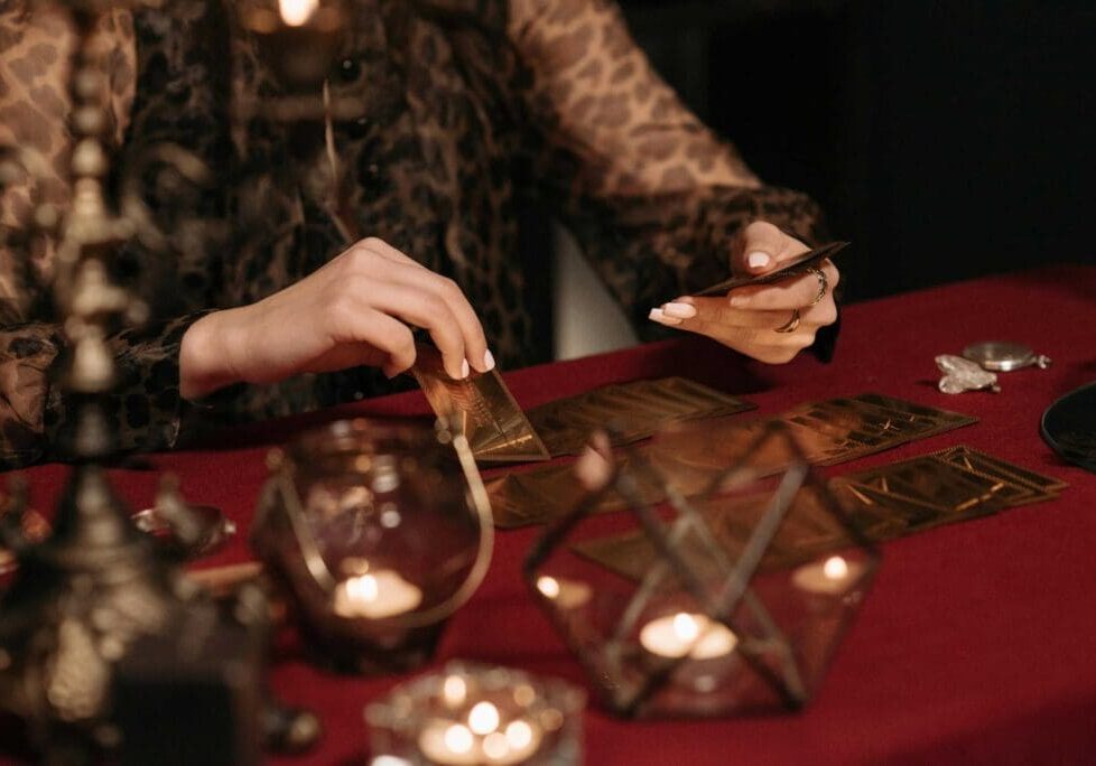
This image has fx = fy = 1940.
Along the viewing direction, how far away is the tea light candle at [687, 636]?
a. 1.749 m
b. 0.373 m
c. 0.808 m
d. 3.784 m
c
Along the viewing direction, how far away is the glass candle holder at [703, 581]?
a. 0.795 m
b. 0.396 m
a
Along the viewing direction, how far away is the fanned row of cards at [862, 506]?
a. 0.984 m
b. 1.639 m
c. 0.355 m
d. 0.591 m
a
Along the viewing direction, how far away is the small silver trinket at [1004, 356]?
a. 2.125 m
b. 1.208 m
b
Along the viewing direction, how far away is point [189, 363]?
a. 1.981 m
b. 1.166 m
b
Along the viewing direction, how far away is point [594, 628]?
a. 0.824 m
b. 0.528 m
a
